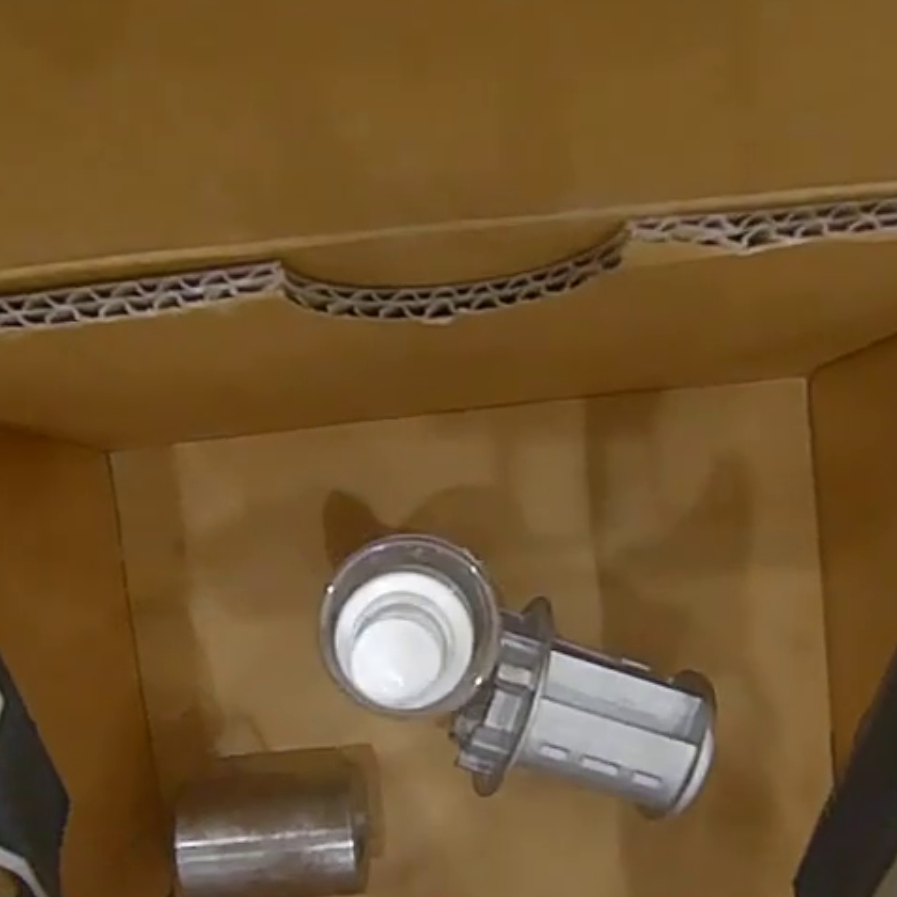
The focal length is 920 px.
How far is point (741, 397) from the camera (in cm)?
27.6
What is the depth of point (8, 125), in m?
0.093
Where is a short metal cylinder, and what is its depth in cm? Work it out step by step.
Location: (264, 826)
Edge pixels: (174, 836), (372, 818)
Size in the image = sqrt((372 - 174)^2 + (836 - 818)^2) = 199 px
Physical size: about 5.5 cm
Distance = focal length * physical size / size in the image = 920 * 5.5 / 199 = 25.4 cm
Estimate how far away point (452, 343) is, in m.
0.177
